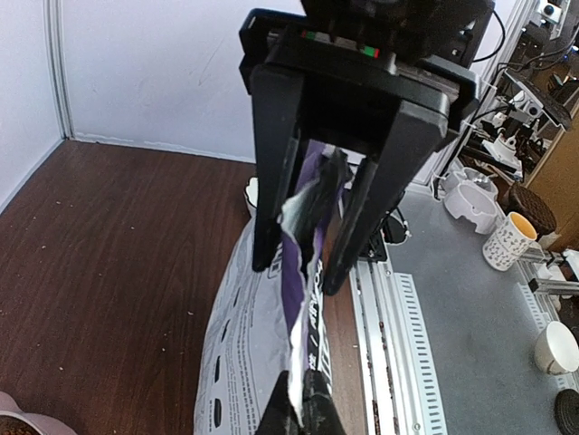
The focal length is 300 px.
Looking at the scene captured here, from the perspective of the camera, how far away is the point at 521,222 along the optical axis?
1.888ft

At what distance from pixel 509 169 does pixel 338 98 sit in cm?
137.2

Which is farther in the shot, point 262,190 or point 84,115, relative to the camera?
point 84,115

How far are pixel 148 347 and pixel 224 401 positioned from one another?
259 millimetres

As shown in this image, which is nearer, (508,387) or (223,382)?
(223,382)

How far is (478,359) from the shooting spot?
17.27 inches

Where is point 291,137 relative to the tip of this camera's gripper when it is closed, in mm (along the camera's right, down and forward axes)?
(-3, -85, 15)

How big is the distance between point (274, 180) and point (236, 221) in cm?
45.1

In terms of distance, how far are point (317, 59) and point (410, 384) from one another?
1.456ft

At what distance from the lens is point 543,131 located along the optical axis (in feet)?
8.494

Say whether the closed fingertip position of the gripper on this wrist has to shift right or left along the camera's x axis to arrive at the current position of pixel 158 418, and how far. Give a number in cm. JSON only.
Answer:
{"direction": "left", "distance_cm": 16.8}

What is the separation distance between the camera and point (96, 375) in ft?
0.986

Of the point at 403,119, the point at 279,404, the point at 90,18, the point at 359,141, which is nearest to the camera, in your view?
the point at 279,404

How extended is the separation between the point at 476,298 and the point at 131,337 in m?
0.620

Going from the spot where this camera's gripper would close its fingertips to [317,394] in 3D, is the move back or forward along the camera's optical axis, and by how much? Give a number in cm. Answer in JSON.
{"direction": "back", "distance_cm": 1.8}

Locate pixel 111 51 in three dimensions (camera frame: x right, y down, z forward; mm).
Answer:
(-423, -399, 526)

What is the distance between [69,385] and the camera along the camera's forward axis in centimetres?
27.8

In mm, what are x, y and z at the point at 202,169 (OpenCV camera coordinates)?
(-208, -126, 636)

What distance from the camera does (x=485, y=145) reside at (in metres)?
1.151

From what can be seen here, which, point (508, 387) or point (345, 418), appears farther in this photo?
point (508, 387)

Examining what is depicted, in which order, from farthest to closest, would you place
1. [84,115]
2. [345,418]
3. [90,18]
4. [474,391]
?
[84,115] > [90,18] > [474,391] > [345,418]

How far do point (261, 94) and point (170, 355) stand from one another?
0.363 metres

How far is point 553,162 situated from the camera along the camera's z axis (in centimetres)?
205.3

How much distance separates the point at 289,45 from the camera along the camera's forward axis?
0.103 meters

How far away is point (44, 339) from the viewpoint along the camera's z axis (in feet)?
0.999

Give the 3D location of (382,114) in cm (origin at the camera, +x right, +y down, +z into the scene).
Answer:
(3.4, -4.6, 11.5)

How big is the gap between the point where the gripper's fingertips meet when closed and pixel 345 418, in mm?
324
